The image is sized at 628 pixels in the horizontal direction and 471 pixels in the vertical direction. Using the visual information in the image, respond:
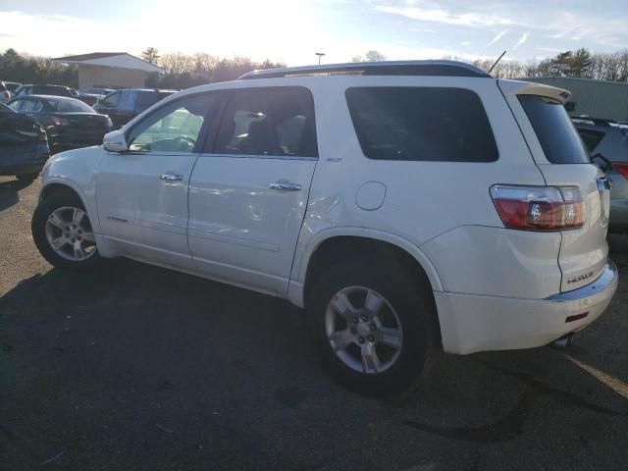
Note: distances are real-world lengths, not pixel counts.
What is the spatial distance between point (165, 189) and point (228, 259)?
32.5 inches

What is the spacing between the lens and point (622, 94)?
3222 centimetres

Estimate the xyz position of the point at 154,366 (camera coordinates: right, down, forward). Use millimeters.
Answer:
(-1053, 865, 3439)

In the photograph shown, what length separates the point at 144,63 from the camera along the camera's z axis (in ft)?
186

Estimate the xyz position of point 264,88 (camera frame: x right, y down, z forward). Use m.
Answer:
(-0.36, -1.07, 3.78)

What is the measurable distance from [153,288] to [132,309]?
0.52 m

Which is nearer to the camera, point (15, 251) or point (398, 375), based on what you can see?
point (398, 375)

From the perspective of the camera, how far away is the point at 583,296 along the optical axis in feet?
9.09

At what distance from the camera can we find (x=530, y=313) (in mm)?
2646

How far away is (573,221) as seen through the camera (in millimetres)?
2727

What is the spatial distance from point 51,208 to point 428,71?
149 inches

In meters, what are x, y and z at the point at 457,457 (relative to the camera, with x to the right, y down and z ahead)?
(0.73, 1.13, 2.64)

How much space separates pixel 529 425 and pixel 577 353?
1.25 meters

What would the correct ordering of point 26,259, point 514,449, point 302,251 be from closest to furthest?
point 514,449 < point 302,251 < point 26,259

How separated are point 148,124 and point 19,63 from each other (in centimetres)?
6107

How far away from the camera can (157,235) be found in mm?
4195

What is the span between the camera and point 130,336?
3.86 m

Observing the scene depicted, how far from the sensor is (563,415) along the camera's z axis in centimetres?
306

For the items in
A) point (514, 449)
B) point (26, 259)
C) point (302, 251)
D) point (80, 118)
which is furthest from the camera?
point (80, 118)

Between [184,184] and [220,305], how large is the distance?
119cm

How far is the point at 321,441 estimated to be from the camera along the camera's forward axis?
9.00 feet

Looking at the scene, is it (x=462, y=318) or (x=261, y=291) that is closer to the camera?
(x=462, y=318)

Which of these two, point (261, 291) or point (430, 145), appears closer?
point (430, 145)
